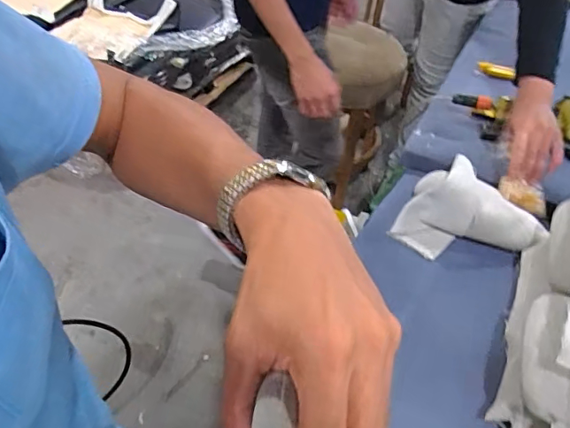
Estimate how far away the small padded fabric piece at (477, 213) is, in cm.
82.7
